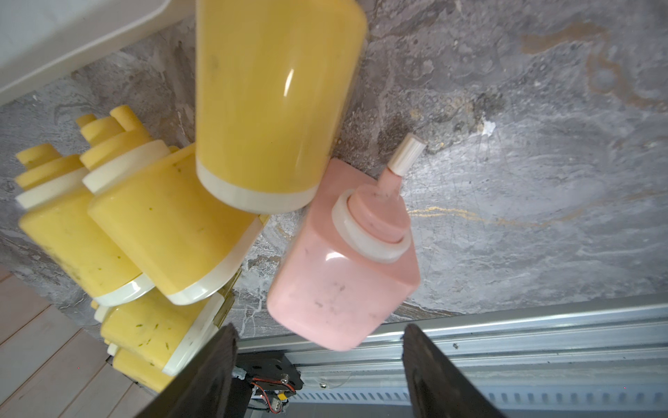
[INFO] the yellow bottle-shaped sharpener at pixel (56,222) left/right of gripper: left
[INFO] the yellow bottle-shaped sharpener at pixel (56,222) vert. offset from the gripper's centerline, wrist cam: up by 32 millimeters
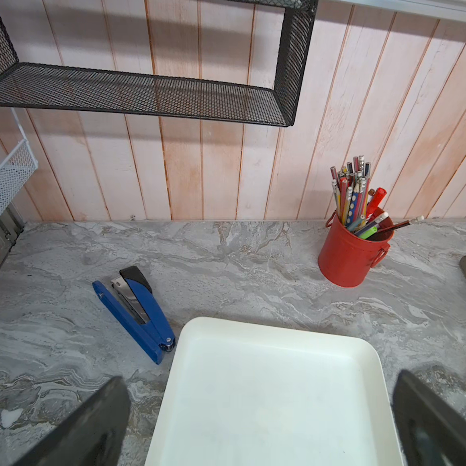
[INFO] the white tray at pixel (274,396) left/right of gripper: right
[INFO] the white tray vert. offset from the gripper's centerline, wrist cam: down by 244 millimeters
